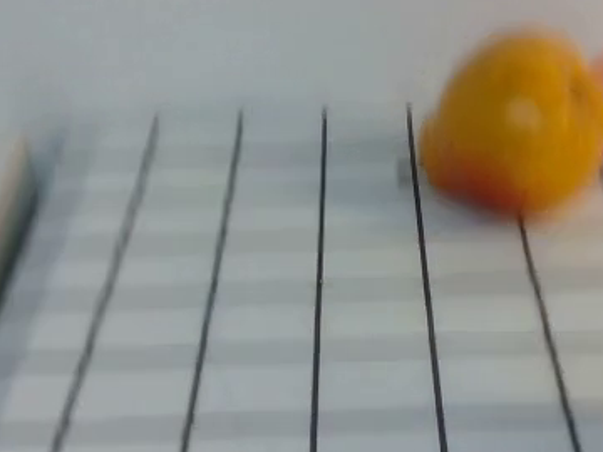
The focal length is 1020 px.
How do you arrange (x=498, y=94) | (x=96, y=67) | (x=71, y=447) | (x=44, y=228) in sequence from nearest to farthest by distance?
(x=71, y=447) → (x=498, y=94) → (x=44, y=228) → (x=96, y=67)

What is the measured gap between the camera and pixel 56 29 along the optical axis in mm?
578

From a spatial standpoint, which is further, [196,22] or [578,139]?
[196,22]

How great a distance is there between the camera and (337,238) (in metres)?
0.498

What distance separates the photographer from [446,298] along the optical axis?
1.482 ft

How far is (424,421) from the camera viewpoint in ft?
1.282

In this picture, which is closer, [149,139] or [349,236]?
[349,236]

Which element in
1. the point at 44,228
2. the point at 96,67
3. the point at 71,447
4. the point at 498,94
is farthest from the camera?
the point at 96,67

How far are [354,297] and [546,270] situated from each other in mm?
90

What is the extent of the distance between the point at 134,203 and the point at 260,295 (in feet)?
0.358

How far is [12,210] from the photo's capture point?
56.1 centimetres

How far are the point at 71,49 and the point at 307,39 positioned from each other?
0.434 feet

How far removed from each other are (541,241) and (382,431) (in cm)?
14.5

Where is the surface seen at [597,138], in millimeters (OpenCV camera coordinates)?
(139, -42, 475)

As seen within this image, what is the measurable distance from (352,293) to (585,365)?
0.358ft

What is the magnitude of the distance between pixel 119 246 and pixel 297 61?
0.520 ft

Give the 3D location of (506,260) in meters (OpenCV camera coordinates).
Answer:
(0.096, 0.016, 0.473)

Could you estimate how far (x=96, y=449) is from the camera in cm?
39.3

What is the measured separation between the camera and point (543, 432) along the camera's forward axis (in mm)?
380

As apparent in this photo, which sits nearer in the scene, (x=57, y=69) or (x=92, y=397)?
(x=92, y=397)

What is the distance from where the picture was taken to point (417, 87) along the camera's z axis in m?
0.595

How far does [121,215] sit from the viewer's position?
0.528 metres

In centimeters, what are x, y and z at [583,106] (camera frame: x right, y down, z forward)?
(13.2, -5.6, 47.1)
